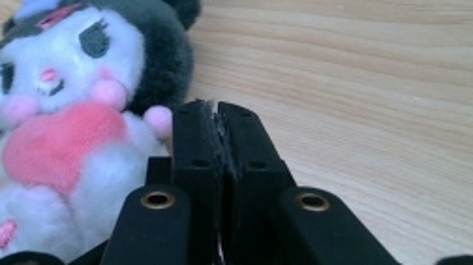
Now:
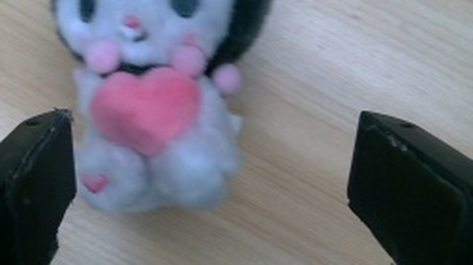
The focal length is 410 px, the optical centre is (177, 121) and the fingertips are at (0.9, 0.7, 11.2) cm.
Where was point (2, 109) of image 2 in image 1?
out of view
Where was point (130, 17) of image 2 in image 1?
[45, 72]
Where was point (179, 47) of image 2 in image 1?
[95, 83]
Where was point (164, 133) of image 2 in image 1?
[78, 151]
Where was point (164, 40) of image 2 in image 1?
[80, 82]
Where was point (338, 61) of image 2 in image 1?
[287, 134]
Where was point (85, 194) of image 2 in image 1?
out of view
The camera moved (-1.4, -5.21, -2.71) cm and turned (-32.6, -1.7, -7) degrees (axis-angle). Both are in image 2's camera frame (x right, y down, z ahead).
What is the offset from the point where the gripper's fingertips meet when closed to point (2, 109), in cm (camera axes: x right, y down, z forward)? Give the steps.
Match in image 1: out of view, so can't triangulate
Depth ≈ 16.2 cm
Right of the camera = (x − centre x) × depth / focal length = (2 − 177) × 16.2 / 410 = -6.9 cm
Down from the camera = (y − centre y) × depth / focal length = (109 − 121) × 16.2 / 410 = -0.5 cm
From the fingertips = (right, down, depth) − fingertips = (-6.9, -0.5, 16.2) − (0.9, 0.7, 11.2) = (-7.8, -1.2, 5.0) cm
Is that point where the fingertips would close? no
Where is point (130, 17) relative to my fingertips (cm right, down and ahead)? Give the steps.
Match in image 1: (45, 72)
Lens distortion: small
Corrected for the turn = (45, 72) rotated by (32.6, 1.7, 7) degrees = (48, -236)
Parallax in y = -236 − 17 = -253 px
Pixels from centre = -236 − 121 = -357 px
Depth = (focal length × move down − pixels from centre × move ahead) / parallax = (410 × (-5.21) − (-357) × (-2.71)) / (-253) = (-2136.1 − 967.47) / (-253) = -3103.57 / (-253) = 12.3 cm
Right of the camera = (x − centre x) × depth / focal length = (130 − 177) × 12.3 / 410 = -1.4 cm
Down from the camera = (y − centre y) × depth / focal length = (17 − 121) × 12.3 / 410 = -3.1 cm
From the fingertips = (right, down, depth) − fingertips = (-1.4, -3.1, 12.3) − (0.9, 0.7, 11.2) = (-2.3, -3.8, 1.1) cm
Is that point where the fingertips would close? no
